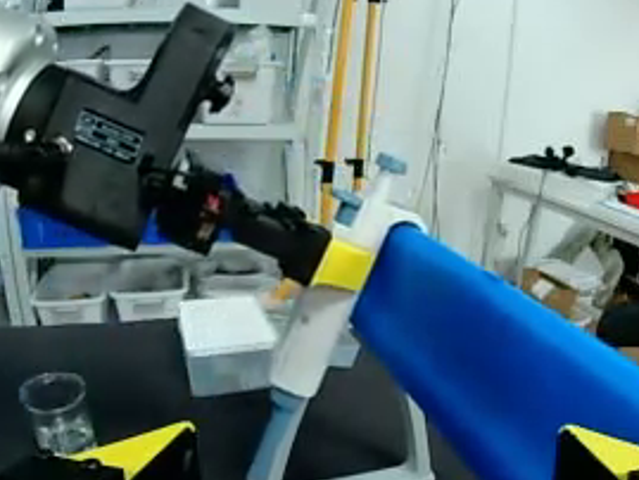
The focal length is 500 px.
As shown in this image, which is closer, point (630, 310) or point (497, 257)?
point (630, 310)

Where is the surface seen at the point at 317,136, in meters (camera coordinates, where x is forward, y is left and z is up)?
(1.848, 0.013, 0.385)

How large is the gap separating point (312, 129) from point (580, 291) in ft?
5.45

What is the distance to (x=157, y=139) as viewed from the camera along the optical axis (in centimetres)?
20.8

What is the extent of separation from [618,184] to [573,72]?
1137mm

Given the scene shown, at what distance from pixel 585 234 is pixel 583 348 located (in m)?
3.20

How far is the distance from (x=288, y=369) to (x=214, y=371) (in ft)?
0.95

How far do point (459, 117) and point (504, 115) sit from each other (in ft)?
1.00

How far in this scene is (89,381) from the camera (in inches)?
21.92

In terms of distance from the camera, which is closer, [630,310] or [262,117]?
[630,310]

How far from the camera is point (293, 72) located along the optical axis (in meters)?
2.16

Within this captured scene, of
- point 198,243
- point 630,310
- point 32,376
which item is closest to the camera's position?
point 198,243

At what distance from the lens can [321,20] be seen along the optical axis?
1.74 metres

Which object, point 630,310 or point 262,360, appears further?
point 630,310

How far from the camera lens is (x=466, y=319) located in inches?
7.83

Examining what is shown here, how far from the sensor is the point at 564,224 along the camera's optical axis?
116.93 inches

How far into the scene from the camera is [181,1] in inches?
63.77

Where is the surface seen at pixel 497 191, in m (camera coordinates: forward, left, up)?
(2.474, -0.916, 0.258)

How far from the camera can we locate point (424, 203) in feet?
8.74

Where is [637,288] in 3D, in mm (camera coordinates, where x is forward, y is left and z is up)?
(2775, -2055, -308)

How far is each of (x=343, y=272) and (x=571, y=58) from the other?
3099mm

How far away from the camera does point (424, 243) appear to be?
0.826 ft

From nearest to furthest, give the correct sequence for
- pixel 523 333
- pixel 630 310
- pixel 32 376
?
pixel 523 333
pixel 32 376
pixel 630 310
